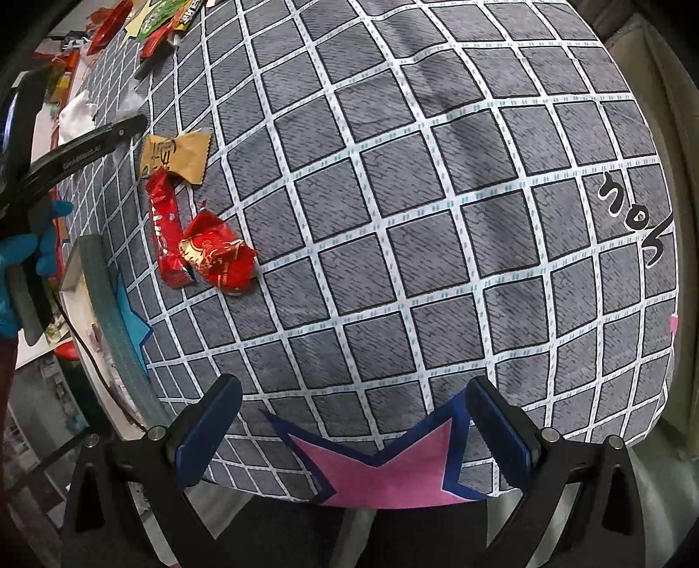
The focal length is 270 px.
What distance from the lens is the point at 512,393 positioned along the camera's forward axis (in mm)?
133

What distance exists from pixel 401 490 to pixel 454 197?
214 millimetres

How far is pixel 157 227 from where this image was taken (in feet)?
0.494

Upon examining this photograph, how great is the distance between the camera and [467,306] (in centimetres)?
12.7

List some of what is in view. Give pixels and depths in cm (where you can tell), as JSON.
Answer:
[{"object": "tan wrapper", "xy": [177, 157], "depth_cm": 13.9}, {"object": "pink star", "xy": [385, 476], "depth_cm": 17.7}, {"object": "tray", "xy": [83, 280]}, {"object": "crumpled red candy", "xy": [219, 260], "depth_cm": 13.5}, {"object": "red stick pack", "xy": [166, 232], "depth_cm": 15.3}]

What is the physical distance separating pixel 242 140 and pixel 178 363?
0.197 m

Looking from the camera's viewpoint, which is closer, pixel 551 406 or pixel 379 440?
pixel 551 406

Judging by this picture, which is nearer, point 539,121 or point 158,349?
point 539,121

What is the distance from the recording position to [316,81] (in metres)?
0.111

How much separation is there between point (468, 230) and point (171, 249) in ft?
0.606

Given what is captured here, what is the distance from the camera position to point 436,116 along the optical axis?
10.4 centimetres

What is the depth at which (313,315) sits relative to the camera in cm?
15.2

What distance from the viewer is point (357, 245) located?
13.4 centimetres

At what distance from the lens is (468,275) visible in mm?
123

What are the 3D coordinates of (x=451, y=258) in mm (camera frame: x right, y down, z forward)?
(47, -19, 123)

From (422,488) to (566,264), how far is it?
0.189 metres

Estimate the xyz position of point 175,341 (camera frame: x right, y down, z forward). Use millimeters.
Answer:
(-157, 39, 199)

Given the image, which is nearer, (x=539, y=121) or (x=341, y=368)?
(x=539, y=121)
